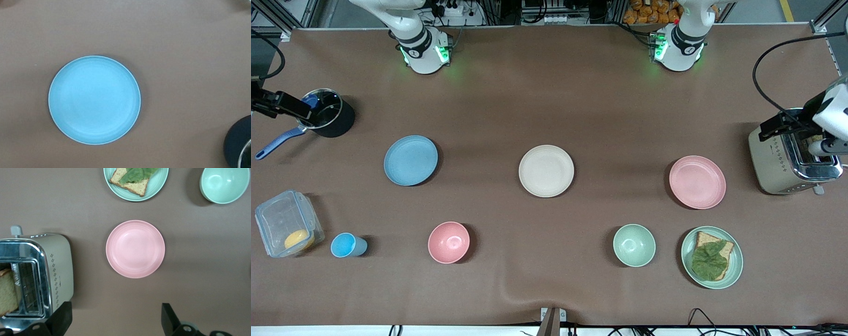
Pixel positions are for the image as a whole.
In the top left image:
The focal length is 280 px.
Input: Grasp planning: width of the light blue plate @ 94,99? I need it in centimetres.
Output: 20.2 cm, roughly.
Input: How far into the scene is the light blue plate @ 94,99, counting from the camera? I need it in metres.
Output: Close to 0.633 m.
